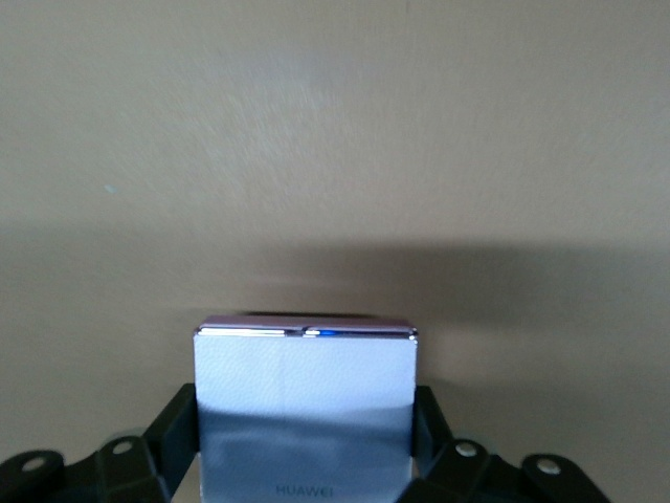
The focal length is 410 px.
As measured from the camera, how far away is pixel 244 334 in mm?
133

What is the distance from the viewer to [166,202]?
161mm

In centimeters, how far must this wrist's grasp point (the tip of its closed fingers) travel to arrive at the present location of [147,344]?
7.2

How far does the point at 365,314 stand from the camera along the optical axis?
15.9 centimetres

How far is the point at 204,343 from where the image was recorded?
134 mm

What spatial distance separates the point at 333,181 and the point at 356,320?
0.05m

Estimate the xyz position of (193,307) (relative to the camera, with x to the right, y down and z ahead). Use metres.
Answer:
(-0.059, 0.022, 0.165)

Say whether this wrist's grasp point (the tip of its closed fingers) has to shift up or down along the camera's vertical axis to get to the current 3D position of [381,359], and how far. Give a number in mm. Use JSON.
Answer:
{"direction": "up", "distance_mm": 25}

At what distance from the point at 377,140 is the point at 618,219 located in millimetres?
94

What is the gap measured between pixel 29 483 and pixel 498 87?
7.16 inches

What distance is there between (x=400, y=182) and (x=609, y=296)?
0.296 feet

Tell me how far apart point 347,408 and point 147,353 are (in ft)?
0.30

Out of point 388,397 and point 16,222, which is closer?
point 388,397

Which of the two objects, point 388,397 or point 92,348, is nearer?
point 388,397

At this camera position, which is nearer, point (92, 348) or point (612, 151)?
point (612, 151)

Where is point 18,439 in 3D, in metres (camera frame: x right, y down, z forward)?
(-0.142, 0.083, 0.179)

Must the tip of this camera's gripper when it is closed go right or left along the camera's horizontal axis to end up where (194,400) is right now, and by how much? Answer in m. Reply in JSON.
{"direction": "left", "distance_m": 0.039}

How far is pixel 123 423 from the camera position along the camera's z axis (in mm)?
174

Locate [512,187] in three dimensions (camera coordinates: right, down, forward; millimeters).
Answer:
(65, -25, 150)

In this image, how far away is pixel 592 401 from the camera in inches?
6.19

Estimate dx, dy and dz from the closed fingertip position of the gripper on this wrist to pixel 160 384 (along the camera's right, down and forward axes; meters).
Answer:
(-0.064, -0.004, 0.007)

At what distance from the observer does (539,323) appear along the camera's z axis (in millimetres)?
155

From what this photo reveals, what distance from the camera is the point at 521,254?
0.15 metres

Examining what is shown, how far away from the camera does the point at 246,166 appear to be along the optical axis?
6.18 inches

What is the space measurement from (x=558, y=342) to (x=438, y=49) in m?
0.12
